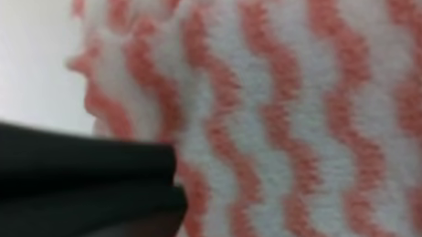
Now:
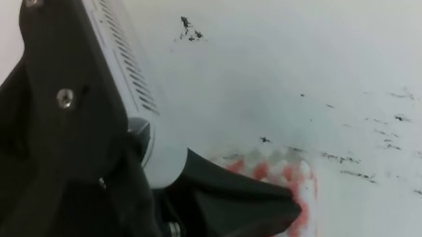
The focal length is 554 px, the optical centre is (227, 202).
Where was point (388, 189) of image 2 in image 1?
out of view
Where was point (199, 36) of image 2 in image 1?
out of view
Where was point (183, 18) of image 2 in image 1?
out of view
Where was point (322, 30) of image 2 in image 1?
out of view
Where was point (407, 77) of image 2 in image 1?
out of view
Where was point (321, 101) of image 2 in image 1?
out of view
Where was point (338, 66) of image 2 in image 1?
out of view
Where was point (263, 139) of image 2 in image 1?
out of view
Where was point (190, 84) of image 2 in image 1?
out of view
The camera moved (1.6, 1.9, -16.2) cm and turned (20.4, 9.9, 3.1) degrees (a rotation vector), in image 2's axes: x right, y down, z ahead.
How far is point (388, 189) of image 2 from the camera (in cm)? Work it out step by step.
In image 1: out of view, so can't triangulate
Estimated depth ≈ 27.6 cm
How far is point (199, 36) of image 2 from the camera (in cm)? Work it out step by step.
In image 1: out of view, so can't triangulate
Estimated depth ≈ 29.9 cm
